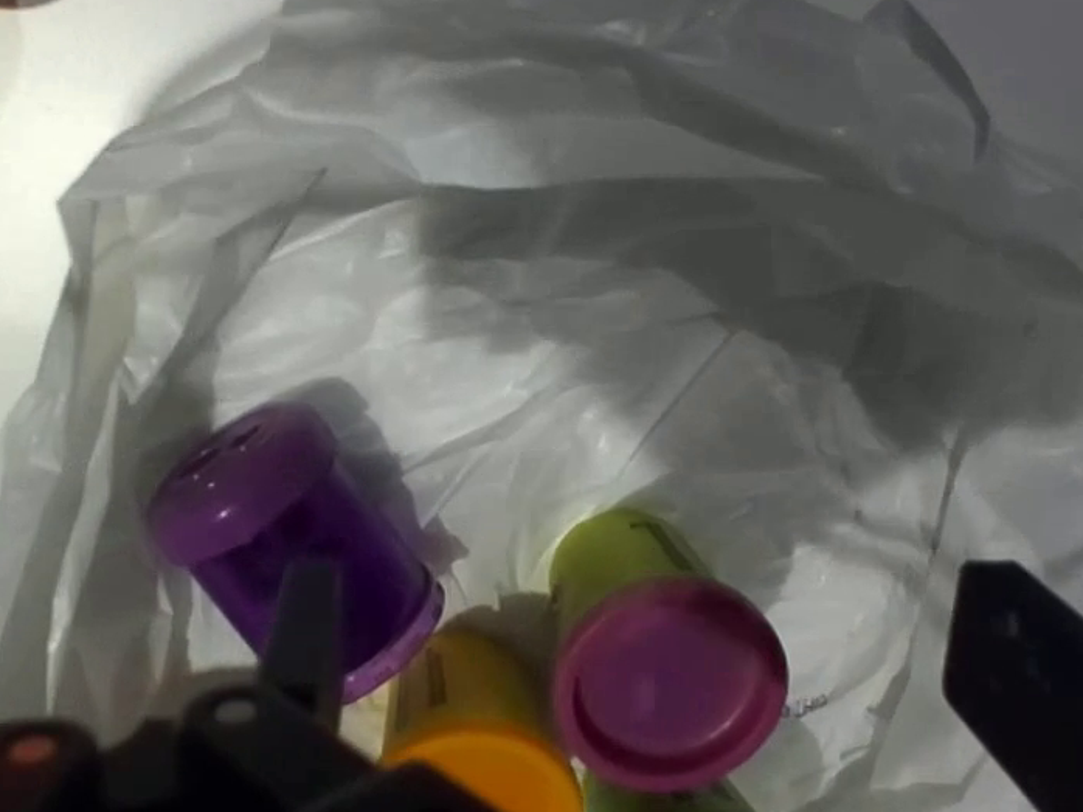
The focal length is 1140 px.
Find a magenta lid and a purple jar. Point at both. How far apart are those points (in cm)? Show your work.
Magenta lid: at (672, 687), depth ≈ 24.4 cm
Purple jar: at (307, 530), depth ≈ 24.3 cm
Gap in the image plane ≈ 8.5 cm
Depth gap = 24.4 - 24.3 = 0.1 cm
Total distance = √(gap in the image plane² + depth gap²) = √(8.5² + 0.1²) = 8.5 cm
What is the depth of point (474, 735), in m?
0.244
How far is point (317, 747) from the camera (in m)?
0.109
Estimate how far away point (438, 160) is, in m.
0.199
